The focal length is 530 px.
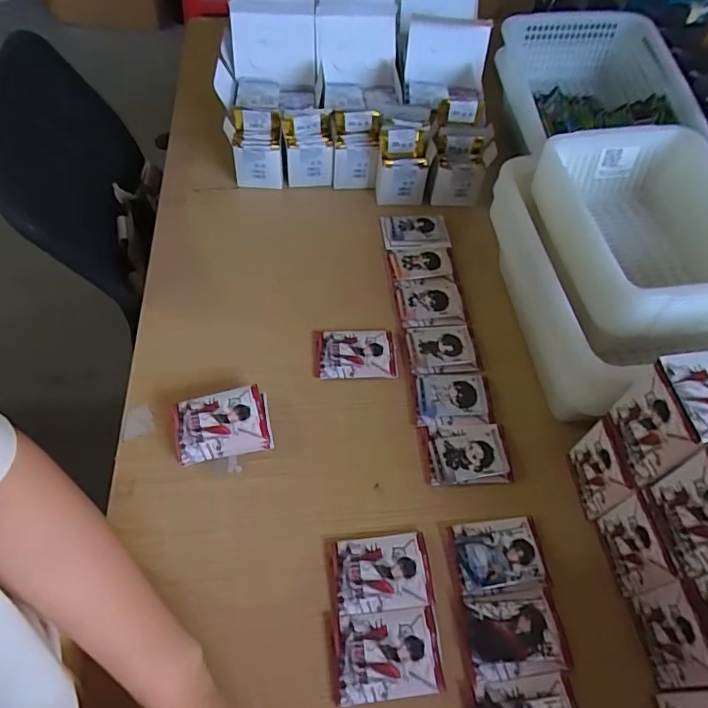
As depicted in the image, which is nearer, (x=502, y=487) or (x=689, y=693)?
(x=689, y=693)

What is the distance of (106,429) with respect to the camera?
157.5 centimetres

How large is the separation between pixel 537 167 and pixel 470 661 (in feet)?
1.882

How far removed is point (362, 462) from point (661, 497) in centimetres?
30.6

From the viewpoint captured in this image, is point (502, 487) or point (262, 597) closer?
point (262, 597)

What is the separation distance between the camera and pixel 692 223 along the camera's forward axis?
71.0cm

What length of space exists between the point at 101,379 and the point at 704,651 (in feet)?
5.095

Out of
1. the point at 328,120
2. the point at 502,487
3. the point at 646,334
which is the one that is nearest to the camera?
the point at 646,334

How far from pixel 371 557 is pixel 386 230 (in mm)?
507

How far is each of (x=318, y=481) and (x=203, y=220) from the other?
0.524 meters

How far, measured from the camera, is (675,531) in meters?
0.467

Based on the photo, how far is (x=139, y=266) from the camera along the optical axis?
0.926m

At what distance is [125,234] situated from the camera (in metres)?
0.967

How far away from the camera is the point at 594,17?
96.5cm

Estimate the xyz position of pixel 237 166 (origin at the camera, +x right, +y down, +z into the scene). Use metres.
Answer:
(-0.196, -0.315, 0.884)

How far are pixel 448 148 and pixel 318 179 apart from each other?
0.222 metres

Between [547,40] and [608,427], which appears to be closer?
[608,427]

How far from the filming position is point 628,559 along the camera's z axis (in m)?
0.537

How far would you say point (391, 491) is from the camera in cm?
60.5

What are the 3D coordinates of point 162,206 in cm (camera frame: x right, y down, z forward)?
(-33.2, -25.6, 91.3)

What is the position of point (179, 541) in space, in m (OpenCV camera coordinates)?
(-0.185, 0.200, 0.558)

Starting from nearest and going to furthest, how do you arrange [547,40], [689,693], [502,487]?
[689,693], [502,487], [547,40]

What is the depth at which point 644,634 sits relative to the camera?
1.730 feet
